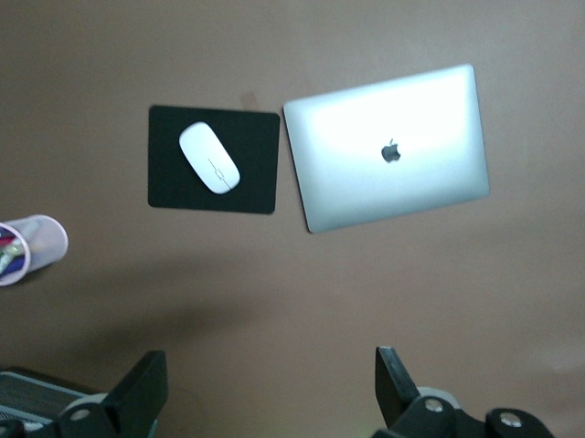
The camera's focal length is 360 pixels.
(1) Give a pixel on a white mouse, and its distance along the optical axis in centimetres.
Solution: (207, 157), 54.3 cm
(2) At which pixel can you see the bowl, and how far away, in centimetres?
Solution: can't see any bowl
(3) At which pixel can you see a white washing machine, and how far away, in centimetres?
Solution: not in the image
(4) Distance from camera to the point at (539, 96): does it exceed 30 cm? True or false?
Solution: true
